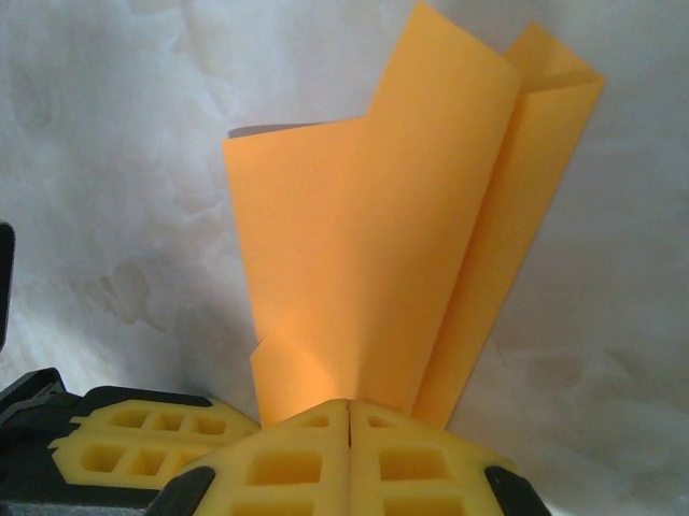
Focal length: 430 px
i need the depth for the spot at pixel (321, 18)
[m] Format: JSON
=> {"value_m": 0.083}
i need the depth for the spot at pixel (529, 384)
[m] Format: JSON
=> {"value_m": 0.078}
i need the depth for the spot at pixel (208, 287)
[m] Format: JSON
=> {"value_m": 0.131}
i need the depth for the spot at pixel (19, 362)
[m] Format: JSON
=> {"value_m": 0.298}
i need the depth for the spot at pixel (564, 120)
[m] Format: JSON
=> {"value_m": 0.063}
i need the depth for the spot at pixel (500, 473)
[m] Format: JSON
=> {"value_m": 0.062}
